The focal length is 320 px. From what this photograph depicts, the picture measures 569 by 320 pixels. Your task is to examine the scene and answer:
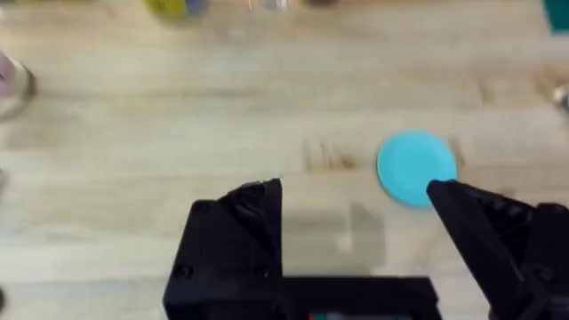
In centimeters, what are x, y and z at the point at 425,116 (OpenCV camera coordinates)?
(22.0, -7.2, 49.6)

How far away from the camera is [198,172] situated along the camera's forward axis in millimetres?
467

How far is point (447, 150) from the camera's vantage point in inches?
18.80

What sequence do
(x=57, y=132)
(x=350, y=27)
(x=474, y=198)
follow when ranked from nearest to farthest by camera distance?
1. (x=474, y=198)
2. (x=57, y=132)
3. (x=350, y=27)

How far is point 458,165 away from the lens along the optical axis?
47.8 centimetres

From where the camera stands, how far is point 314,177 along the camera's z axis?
469 mm

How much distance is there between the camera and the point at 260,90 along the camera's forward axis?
0.501 metres

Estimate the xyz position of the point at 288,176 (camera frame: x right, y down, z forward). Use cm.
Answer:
(1.0, 1.9, 46.9)

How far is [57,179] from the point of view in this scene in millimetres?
460

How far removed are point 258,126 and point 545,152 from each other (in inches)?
17.06

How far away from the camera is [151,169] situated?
1.531 ft

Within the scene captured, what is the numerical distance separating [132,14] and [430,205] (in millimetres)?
554

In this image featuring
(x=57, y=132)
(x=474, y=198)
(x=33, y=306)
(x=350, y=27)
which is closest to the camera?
(x=474, y=198)

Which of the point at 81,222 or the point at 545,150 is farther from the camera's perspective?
the point at 545,150

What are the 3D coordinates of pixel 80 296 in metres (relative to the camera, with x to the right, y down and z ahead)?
(-0.265, 0.175, 0.425)

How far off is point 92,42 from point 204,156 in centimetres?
26.7

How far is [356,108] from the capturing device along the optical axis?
0.497 metres

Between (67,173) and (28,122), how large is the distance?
104mm

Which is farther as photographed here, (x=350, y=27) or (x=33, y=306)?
(x=350, y=27)

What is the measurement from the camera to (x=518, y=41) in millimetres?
534

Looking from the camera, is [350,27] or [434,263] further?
[350,27]

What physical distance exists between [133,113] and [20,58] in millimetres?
207

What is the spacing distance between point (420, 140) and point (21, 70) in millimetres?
612
